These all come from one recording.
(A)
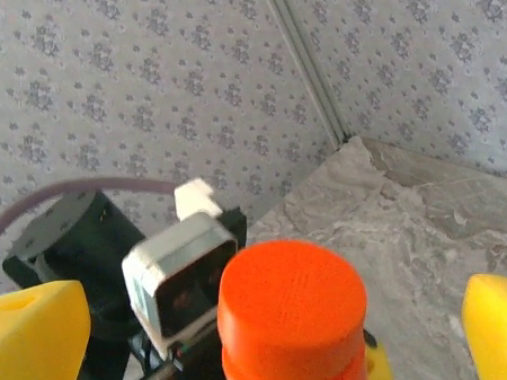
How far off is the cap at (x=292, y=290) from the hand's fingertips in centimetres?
5.6 centimetres
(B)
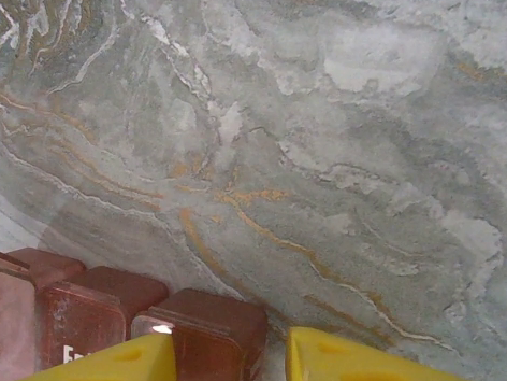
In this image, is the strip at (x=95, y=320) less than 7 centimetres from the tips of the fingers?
Yes
